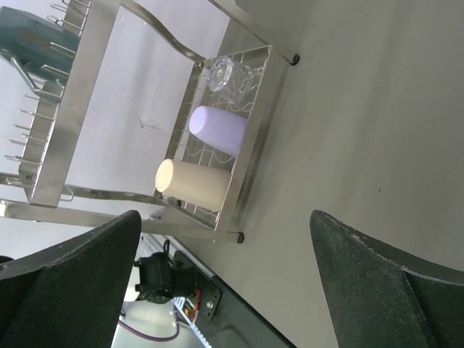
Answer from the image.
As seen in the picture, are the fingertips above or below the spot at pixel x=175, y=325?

The fingertips appear above the spot at pixel x=175, y=325 in the picture.

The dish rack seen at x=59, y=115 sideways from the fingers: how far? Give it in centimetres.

Approximately 20.4 centimetres to the left.

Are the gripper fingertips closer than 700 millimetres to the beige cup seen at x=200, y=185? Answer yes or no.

yes

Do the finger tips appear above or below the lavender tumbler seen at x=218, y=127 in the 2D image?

The finger tips appear below the lavender tumbler seen at x=218, y=127 in the 2D image.

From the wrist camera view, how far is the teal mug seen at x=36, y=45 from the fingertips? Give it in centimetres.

Roughly 38.8 centimetres.

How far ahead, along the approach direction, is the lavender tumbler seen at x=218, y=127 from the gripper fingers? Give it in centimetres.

30.6 centimetres more.

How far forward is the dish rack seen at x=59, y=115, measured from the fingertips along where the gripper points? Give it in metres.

Something like 0.195 metres.

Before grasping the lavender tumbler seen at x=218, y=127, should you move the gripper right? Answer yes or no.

no

